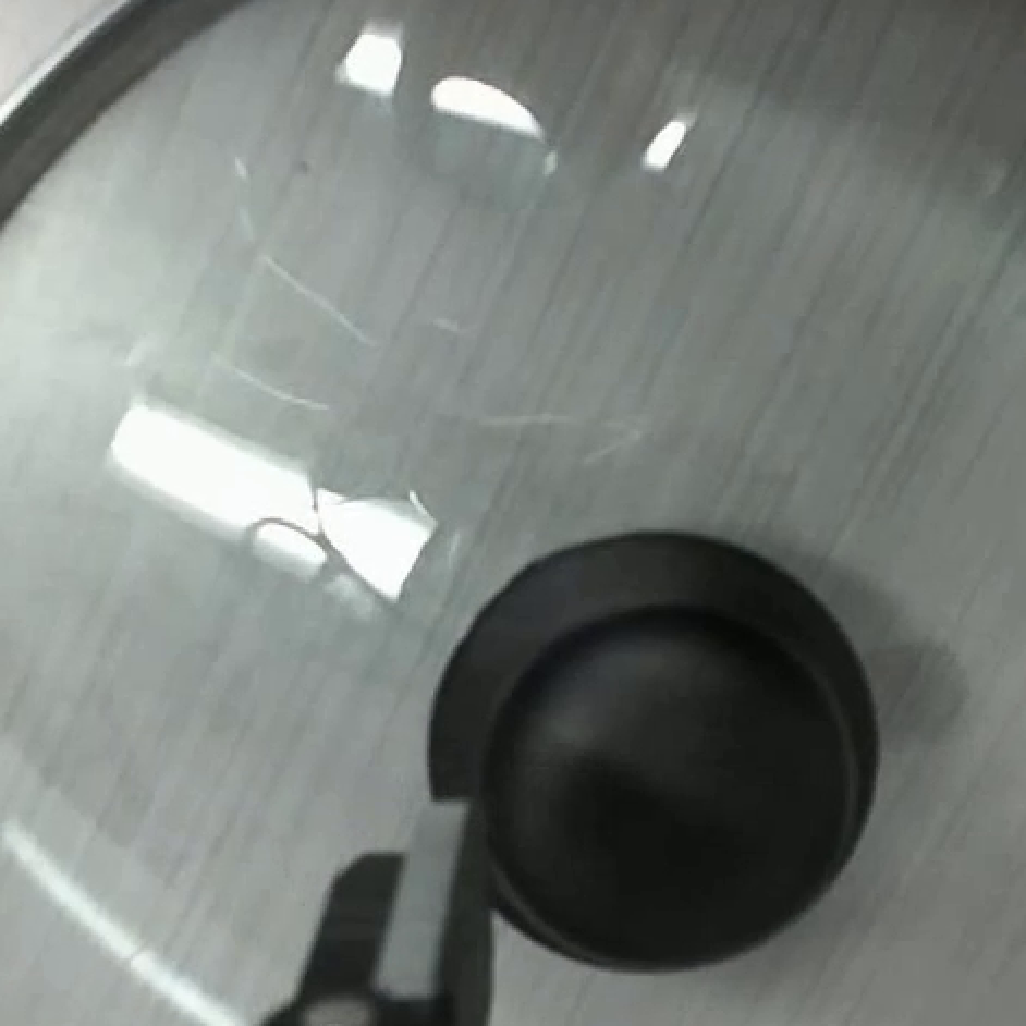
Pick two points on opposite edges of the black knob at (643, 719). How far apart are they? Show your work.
Physical size ~ 6.1 cm
Edges: (551, 557), (767, 937)
Size in the image = sqrt((767 - 551)**2 + (937 - 557)**2) = 437 px
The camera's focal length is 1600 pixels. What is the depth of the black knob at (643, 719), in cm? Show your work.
Depth = focal length * physical size / size in the image = 1600 * 6.1 / 437 = 22.3 cm
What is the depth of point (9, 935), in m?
0.250
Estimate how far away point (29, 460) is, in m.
0.237
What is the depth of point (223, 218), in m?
0.231
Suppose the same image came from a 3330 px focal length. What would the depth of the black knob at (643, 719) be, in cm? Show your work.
Depth = focal length * physical size / size in the image = 3330 * 6.1 / 437 = 46.5 cm
